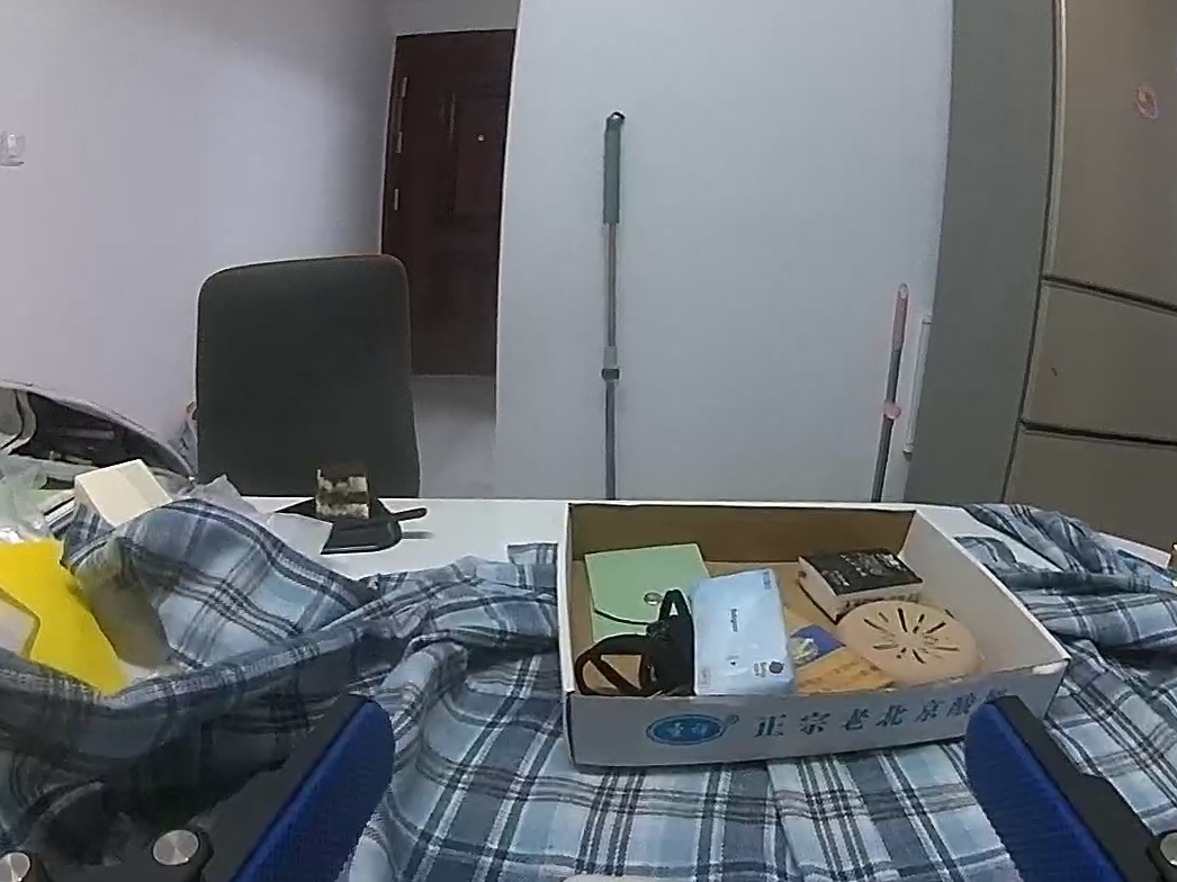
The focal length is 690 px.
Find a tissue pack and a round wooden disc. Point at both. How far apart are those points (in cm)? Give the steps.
Tissue pack: pixel (736, 636), depth ≈ 29.7 cm
Round wooden disc: pixel (909, 639), depth ≈ 35.5 cm
Gap in the image plane ≈ 10.1 cm
Depth gap = 35.5 - 29.7 = 5.8 cm
Total distance = sqrt(gap in the image plane^2 + depth gap^2) = sqrt(10.1^2 + 5.8^2) = 11.6 cm
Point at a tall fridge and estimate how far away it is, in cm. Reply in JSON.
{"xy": [1107, 215], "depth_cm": 90.8}
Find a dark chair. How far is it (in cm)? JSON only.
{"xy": [304, 370], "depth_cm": 94.8}
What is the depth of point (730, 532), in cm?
44.0
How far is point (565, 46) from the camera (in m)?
1.204
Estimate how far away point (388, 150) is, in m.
3.480
